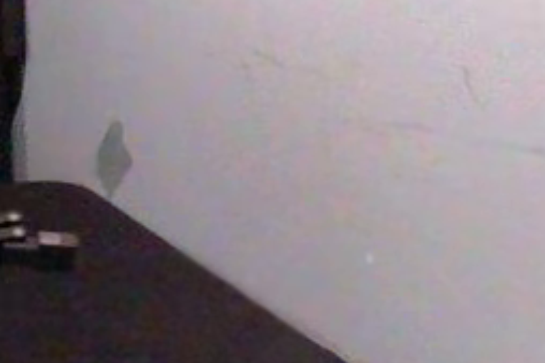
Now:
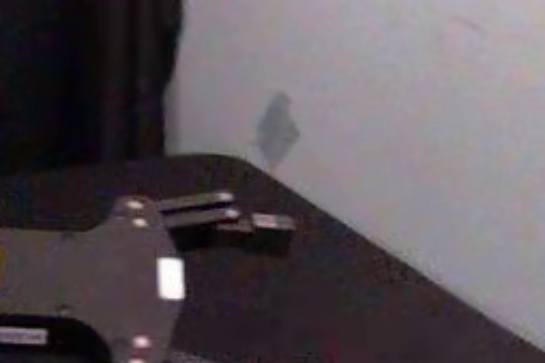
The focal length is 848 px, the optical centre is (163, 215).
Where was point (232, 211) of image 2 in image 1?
[19, 230]
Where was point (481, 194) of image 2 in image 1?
[287, 214]
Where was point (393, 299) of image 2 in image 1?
[210, 314]
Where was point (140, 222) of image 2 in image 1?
out of view
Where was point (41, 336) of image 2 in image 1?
out of view
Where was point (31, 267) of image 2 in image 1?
out of view
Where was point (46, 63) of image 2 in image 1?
out of view
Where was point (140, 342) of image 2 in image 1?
out of view
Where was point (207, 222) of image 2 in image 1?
out of view
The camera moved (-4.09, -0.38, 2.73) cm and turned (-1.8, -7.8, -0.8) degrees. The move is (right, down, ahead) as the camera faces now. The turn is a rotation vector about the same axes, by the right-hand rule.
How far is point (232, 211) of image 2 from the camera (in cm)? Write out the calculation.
In image 1: (19, 230)
Lens distortion: small
With the camera's turn undone = (19, 230) rotated by (1.8, 7.8, 0.8) degrees = (136, 202)
Parallax in x = 136 − 232 = -96 px
Pixels from centre = 136 − 163 = -27 px
Depth = (focal length × move right − pixels from centre × move ahead) ÷ parallax = (848 × (-4.09) − (-27) × 2.73) ÷ (-96) = (-3468.32 − (-73.71)) ÷ (-96) = -3394.61 ÷ (-96) = 35.4 cm
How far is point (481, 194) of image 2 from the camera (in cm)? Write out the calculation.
In image 1: (287, 214)
Lens distortion: small
With the camera's turn undone = (287, 214) rotated by (1.8, 7.8, 0.8) degrees = (408, 189)
Parallax in x = 408 − 481 = -73 px
Pixels from centre = 408 − 163 = 245 px
Depth = (focal length × move right − pixels from centre × move ahead) ÷ parallax = (848 × (-4.09) − 245 × 2.73) ÷ (-73) = (-3468.32 − 668.85) ÷ (-73) = -4137.17 ÷ (-73) = 56.7 cm
